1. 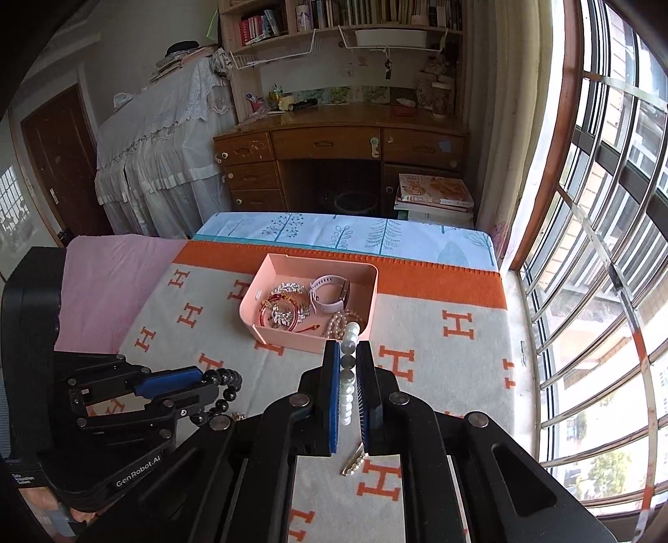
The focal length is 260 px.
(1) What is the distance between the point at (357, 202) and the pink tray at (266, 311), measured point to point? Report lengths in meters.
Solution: 1.101
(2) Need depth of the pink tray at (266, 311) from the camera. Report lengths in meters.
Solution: 0.387
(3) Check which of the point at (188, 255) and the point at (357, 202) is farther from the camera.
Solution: point at (357, 202)
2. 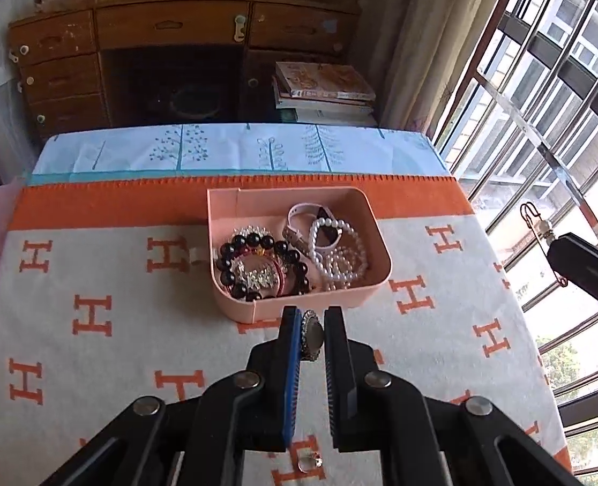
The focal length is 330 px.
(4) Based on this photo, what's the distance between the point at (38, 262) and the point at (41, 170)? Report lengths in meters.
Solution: 0.154
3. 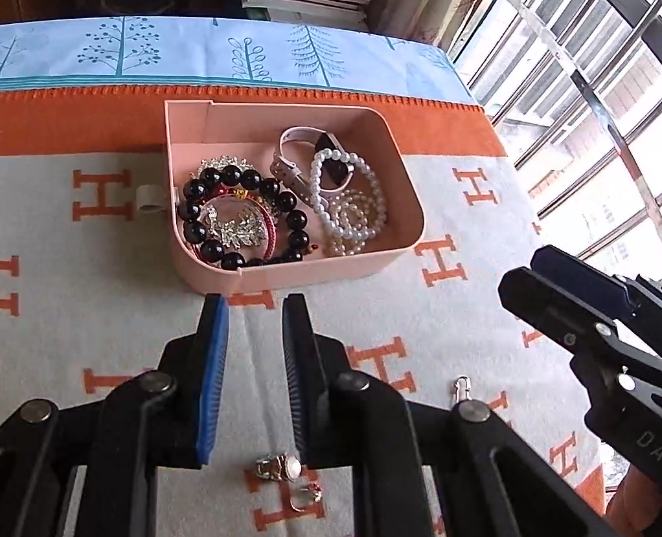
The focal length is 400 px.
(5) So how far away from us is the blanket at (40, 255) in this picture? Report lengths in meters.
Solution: 0.204
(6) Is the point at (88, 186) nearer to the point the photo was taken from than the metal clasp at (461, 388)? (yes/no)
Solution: yes
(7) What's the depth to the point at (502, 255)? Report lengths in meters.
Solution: 0.347
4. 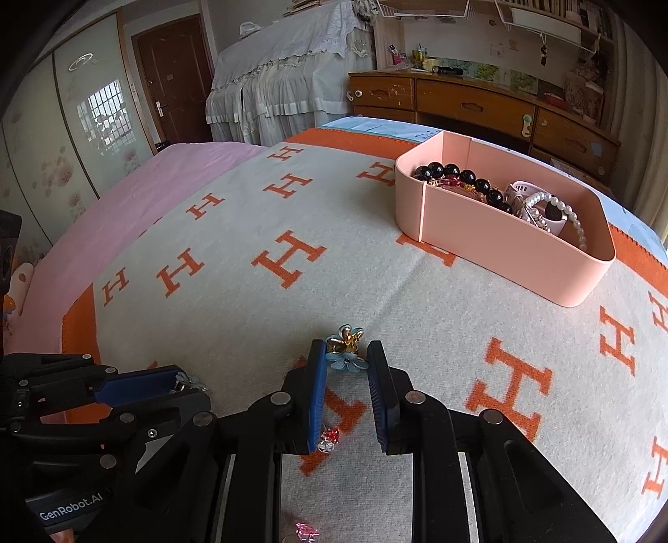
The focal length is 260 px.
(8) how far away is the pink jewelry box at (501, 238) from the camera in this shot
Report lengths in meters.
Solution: 0.127
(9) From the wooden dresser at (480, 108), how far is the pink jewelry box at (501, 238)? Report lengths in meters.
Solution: 0.985
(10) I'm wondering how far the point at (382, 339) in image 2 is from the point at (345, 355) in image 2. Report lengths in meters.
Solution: 0.231
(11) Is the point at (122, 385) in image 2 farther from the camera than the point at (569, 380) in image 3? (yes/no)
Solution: no
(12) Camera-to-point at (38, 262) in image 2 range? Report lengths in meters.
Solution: 0.277
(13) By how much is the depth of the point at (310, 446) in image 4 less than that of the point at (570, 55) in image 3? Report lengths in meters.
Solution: 0.481
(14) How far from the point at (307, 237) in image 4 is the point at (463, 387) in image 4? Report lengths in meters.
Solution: 0.143
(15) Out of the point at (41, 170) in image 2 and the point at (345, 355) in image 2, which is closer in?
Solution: point at (345, 355) in image 2
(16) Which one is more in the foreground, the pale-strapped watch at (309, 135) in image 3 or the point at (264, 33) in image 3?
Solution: pale-strapped watch at (309, 135) in image 3
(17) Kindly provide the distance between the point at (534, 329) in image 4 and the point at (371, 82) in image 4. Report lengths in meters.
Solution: 1.271
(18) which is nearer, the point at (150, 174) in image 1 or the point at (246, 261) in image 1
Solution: point at (246, 261) in image 1
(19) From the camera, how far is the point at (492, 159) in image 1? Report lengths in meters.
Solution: 0.549
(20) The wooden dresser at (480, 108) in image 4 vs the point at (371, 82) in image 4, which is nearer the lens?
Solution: wooden dresser at (480, 108) in image 4
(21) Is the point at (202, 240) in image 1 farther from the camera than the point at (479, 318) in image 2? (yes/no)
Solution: yes
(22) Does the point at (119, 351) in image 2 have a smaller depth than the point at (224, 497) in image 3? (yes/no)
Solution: no
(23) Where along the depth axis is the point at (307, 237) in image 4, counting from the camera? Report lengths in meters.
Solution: 0.187
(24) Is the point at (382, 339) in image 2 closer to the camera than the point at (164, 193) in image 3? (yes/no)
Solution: no
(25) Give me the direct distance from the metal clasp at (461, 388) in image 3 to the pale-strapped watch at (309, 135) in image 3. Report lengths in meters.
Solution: 0.226
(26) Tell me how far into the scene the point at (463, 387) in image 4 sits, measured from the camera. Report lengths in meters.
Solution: 0.102
